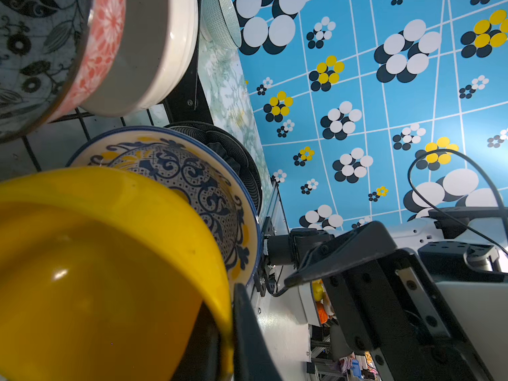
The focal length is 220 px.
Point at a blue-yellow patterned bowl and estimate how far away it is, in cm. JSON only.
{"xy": [136, 152], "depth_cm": 14.3}
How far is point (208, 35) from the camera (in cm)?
43.9
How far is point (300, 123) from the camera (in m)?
0.718
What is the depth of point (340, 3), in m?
0.600
